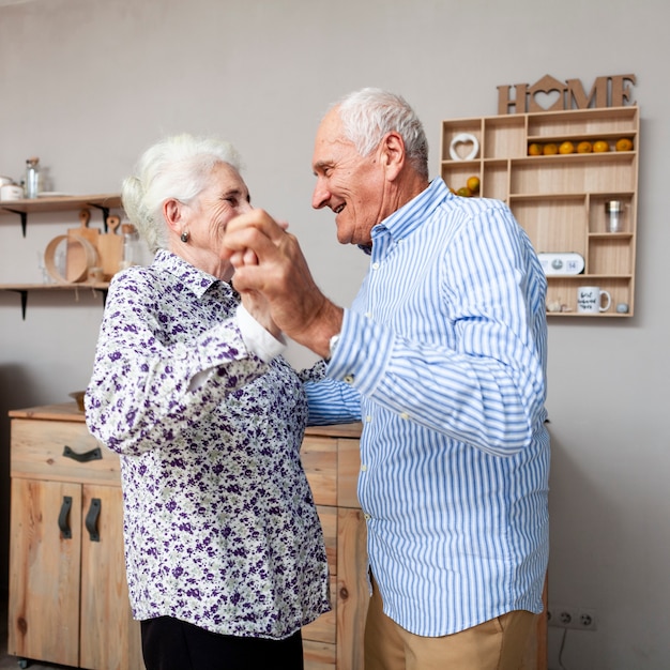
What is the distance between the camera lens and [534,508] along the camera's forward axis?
50.3 inches

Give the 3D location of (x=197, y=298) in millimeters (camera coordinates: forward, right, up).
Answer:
(1322, -264, 71)

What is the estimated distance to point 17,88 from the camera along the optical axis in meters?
3.62

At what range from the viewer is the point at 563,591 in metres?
2.85

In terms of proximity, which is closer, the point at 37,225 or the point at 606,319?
the point at 606,319

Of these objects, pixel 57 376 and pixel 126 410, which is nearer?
pixel 126 410

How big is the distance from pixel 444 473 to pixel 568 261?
1.80 meters

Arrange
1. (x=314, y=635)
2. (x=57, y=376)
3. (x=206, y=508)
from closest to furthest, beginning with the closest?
(x=206, y=508), (x=314, y=635), (x=57, y=376)

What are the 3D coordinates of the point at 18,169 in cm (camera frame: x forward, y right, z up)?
(361, -166, 87)

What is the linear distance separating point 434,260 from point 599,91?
6.46 feet

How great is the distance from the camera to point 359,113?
133 centimetres

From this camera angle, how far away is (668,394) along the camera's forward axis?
2736 mm

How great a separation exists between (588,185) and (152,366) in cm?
233

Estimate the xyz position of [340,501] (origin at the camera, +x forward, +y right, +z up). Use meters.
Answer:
(2.45, 0.02, -0.59)

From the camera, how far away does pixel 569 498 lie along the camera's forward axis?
285cm

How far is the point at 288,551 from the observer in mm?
1352

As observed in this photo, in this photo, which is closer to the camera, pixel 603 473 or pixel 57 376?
pixel 603 473

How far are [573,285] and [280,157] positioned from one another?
1.42 metres

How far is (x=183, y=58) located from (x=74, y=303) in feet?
4.39

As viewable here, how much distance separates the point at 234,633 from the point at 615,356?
2.08m

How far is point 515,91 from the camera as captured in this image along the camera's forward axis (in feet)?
9.40

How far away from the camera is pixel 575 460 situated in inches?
112

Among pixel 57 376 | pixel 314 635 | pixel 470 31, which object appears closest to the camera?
pixel 314 635
